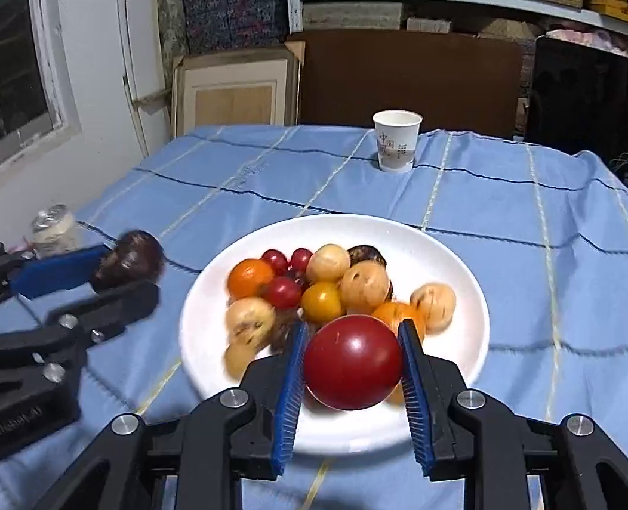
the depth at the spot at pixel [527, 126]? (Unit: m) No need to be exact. Measured from the camera, the spot at pixel [527, 126] is 1.07 m away.
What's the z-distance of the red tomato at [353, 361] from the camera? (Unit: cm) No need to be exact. Looking through the camera, the red tomato at [353, 361] is about 10 cm away.
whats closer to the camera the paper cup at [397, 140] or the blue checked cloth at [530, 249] Of the two, the paper cup at [397, 140] and the blue checked cloth at [530, 249], the one nearest the camera is the blue checked cloth.
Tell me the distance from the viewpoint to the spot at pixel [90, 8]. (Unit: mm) The distance from the camera to the spot at pixel [90, 8] is 1009 mm.
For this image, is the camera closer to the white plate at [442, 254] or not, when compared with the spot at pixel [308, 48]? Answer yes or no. Yes
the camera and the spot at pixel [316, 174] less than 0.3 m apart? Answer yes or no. No
